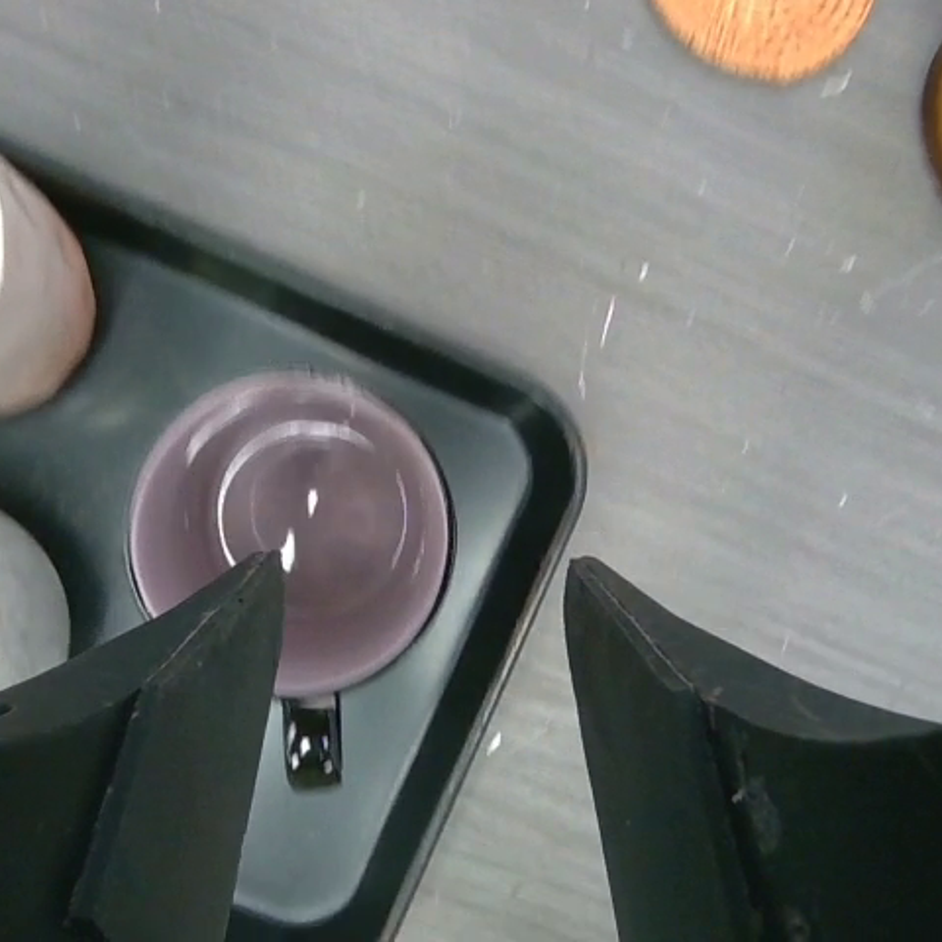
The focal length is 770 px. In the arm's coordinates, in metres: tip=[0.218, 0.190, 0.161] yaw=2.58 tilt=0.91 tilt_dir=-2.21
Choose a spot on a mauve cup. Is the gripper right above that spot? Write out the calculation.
Mauve cup: at (271, 481)
Where the gripper would land: (401, 549)
Error right in the image ≈ -0.038 m
Error up in the image ≈ 0.020 m
Image right, in the arm's axes = (cos(yaw), sin(yaw)) = (cos(2.58), sin(2.58)) = (-0.846, 0.533)
Image up, in the arm's axes = (-sin(yaw), cos(yaw)) = (-0.533, -0.846)
Move = error right × image right + error up × image up = -0.038 × (-0.846, 0.533) + 0.020 × (-0.533, -0.846) = (0.021, -0.037) m
New position = tip + move = (0.218, 0.190) + (0.021, -0.037) = (0.239, 0.153) m
Distance to move = √(0.021² + (-0.037)²) = 0.043 m
Lined up (within 0.02 m)? 0.043 ≥ 0.02, so no
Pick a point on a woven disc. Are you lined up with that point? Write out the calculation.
Woven disc: at (772, 40)
Where the gripper would land: (401, 549)
Error right in the image ≈ 0.148 m
Error up in the image ≈ 0.195 m
Image right, in the arm's axes = (cos(yaw), sin(yaw)) = (cos(2.58), sin(2.58)) = (-0.846, 0.533)
Image up, in the arm's axes = (-sin(yaw), cos(yaw)) = (-0.533, -0.846)
Move = error right × image right + error up × image up = 0.148 × (-0.846, 0.533) + 0.195 × (-0.533, -0.846) = (-0.229, -0.086) m
New position = tip + move = (0.218, 0.190) + (-0.229, -0.086) = (-0.011, 0.104) m
Distance to move = √((-0.229)² + (-0.086)²) = 0.245 m
Lined up (within 0.02 m)? 0.245 ≥ 0.02, so no
